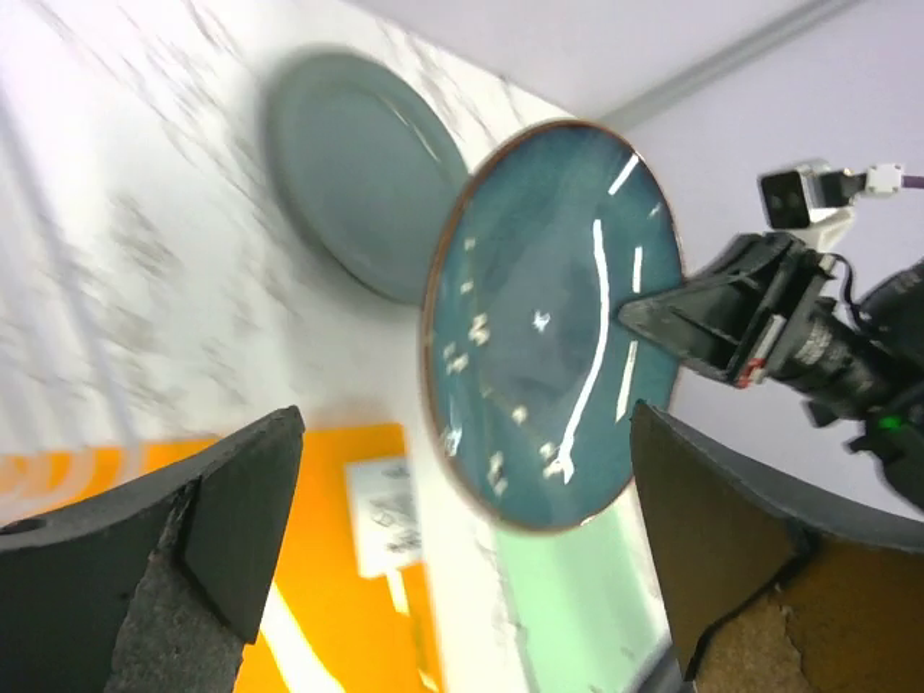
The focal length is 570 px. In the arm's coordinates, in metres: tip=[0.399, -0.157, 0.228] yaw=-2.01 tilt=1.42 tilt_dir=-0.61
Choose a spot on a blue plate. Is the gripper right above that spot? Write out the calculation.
Blue plate: pixel (559, 231)
Where the gripper would land: (146, 516)
Error right in the image: about 0.109 m
Error up in the image: about 0.140 m
Image right, in the arm's axes = (cos(yaw), sin(yaw)) = (cos(-2.01), sin(-2.01)) = (-0.425, -0.905)
Image up, in the arm's axes = (-sin(yaw), cos(yaw)) = (0.905, -0.425)
Move = error right * image right + error up * image up = 0.109 * (-0.425, -0.905) + 0.140 * (0.905, -0.425) = (0.080, -0.158) m
Goal = tip + move = (0.399, -0.157) + (0.080, -0.158) = (0.479, -0.315) m
Length of the move = sqrt(0.080^2 + (-0.158)^2) = 0.177 m
Lined up (within 0.02 m)? 0.177 >= 0.02, so no
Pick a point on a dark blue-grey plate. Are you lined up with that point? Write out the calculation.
Dark blue-grey plate: pixel (370, 173)
Where the gripper would land: (146, 516)
Error right in the image: about 0.099 m
Error up in the image: about 0.280 m
Image right, in the arm's axes = (cos(yaw), sin(yaw)) = (cos(-2.01), sin(-2.01)) = (-0.425, -0.905)
Image up, in the arm's axes = (-sin(yaw), cos(yaw)) = (0.905, -0.425)
Move = error right * image right + error up * image up = 0.099 * (-0.425, -0.905) + 0.280 * (0.905, -0.425) = (0.211, -0.209) m
Goal = tip + move = (0.399, -0.157) + (0.211, -0.209) = (0.610, -0.366) m
Length of the move = sqrt(0.211^2 + (-0.209)^2) = 0.297 m
Lined up (within 0.02 m)? 0.297 >= 0.02, so no
